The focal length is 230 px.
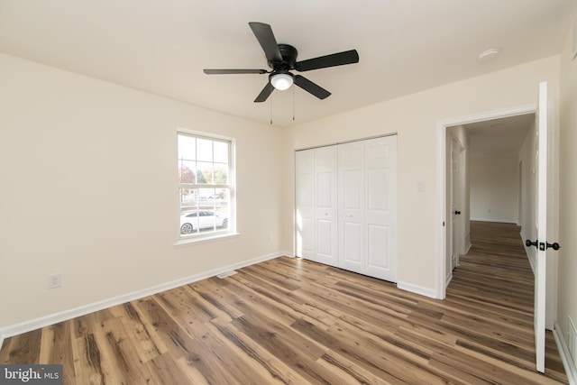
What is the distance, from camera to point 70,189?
236 centimetres

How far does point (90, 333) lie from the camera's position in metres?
2.10

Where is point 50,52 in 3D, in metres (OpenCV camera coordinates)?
(-2.14, -1.26, 2.03)

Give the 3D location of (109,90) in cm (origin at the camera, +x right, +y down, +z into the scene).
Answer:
(-204, -116, 257)

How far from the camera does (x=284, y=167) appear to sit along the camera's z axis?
4570mm

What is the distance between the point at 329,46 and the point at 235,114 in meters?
2.09

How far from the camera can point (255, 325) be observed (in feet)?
7.27

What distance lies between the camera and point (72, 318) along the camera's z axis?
2.34 meters

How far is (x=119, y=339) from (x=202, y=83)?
105 inches

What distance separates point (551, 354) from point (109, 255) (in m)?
4.27

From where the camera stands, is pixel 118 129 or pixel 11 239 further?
pixel 118 129

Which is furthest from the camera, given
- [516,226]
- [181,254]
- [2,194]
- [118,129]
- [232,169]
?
[516,226]

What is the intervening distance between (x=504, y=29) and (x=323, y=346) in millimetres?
2907

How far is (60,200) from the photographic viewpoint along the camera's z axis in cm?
231

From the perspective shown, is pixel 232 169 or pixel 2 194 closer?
pixel 2 194

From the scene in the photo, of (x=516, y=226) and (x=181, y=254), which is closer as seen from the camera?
(x=181, y=254)

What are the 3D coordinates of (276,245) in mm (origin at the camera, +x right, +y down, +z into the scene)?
(-243, 1062, 4500)

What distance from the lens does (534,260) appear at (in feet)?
11.8

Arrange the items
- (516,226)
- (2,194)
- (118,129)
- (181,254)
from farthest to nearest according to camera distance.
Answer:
1. (516,226)
2. (181,254)
3. (118,129)
4. (2,194)

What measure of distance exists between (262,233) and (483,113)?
3547 millimetres

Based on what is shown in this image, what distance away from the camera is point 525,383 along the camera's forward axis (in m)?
1.53

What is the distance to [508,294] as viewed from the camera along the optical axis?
9.23 feet

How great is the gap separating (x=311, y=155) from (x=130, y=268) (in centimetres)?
318
